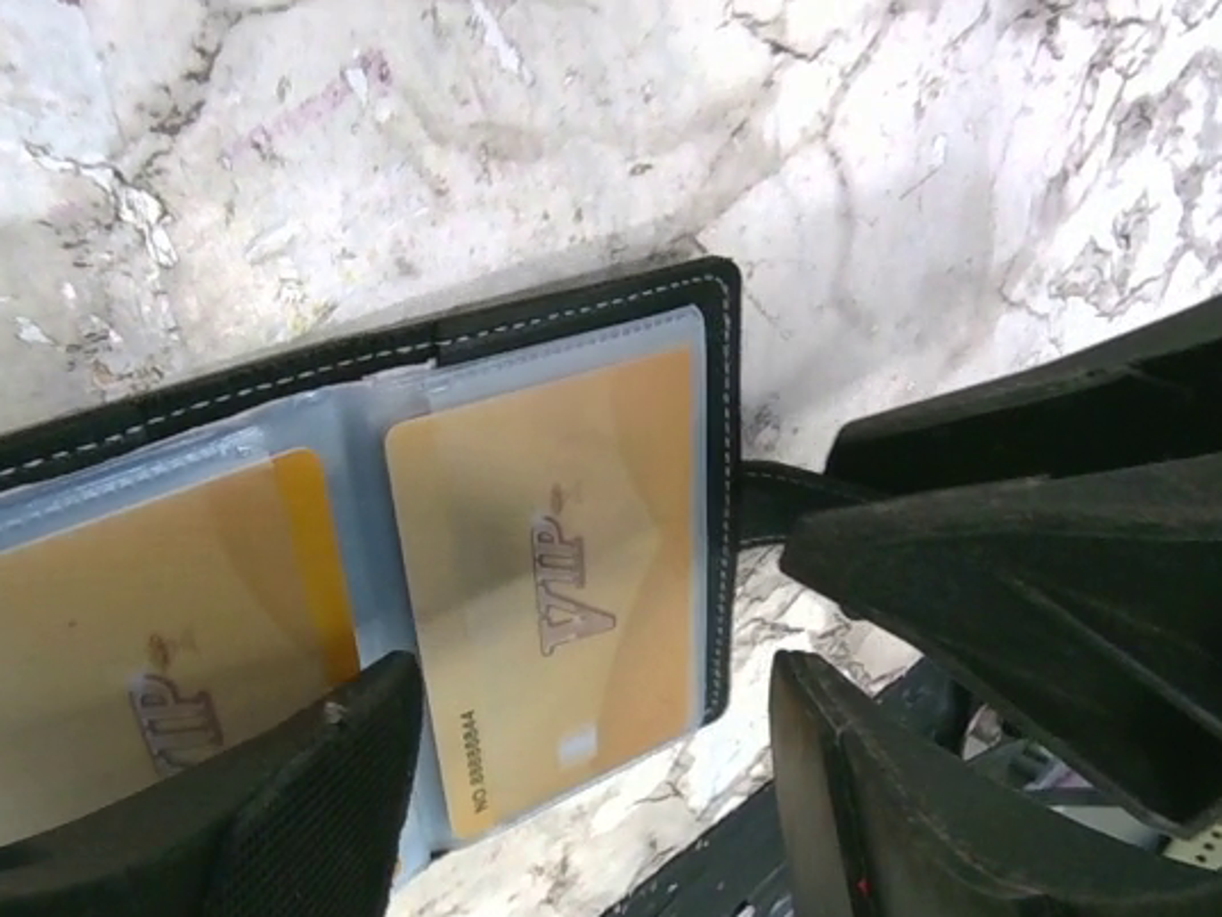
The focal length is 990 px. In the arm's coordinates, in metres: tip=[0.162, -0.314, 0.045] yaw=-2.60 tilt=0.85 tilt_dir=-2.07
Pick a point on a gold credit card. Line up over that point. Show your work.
Gold credit card: at (543, 477)
Where the gripper would land: (489, 606)
Gap right in the picture ≈ 0.012 m
Gap up in the picture ≈ 0.021 m
Picture right, in the arm's axes = (cos(yaw), sin(yaw)) = (cos(-2.60), sin(-2.60)) = (-0.857, -0.516)
Picture up, in the arm's axes = (-sin(yaw), cos(yaw)) = (0.516, -0.857)
Move = gap right × picture right + gap up × picture up = 0.012 × (-0.857, -0.516) + 0.021 × (0.516, -0.857) = (0.001, -0.024) m
Target = tip + move = (0.162, -0.314) + (0.001, -0.024) = (0.163, -0.338) m
Length of the move = √(0.001² + (-0.024)²) = 0.024 m
Lined up already (within 0.02 m)? 0.024 ≥ 0.02, so no
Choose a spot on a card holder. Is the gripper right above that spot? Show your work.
Card holder: at (322, 400)
Where the gripper would land: (489, 606)
Gap right in the picture ≈ -0.022 m
Gap up in the picture ≈ 0.041 m
Picture right, in the arm's axes = (cos(yaw), sin(yaw)) = (cos(-2.60), sin(-2.60)) = (-0.857, -0.516)
Picture up, in the arm's axes = (-sin(yaw), cos(yaw)) = (0.516, -0.857)
Move = gap right × picture right + gap up × picture up = -0.022 × (-0.857, -0.516) + 0.041 × (0.516, -0.857) = (0.040, -0.024) m
Target = tip + move = (0.162, -0.314) + (0.040, -0.024) = (0.202, -0.338) m
Length of the move = √(0.040² + (-0.024)²) = 0.047 m
Lined up (within 0.02 m)? 0.047 ≥ 0.02, so no
